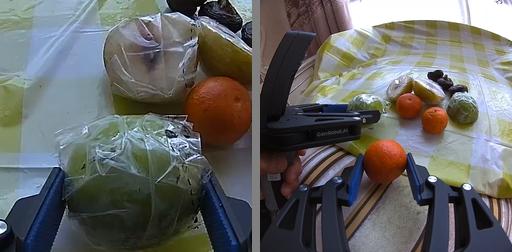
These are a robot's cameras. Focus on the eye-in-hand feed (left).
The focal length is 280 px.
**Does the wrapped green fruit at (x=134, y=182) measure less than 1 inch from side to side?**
No.

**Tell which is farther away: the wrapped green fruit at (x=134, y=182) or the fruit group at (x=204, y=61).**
The fruit group lies farther out.

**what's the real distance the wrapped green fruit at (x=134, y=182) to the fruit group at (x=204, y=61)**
roughly 100 millimetres

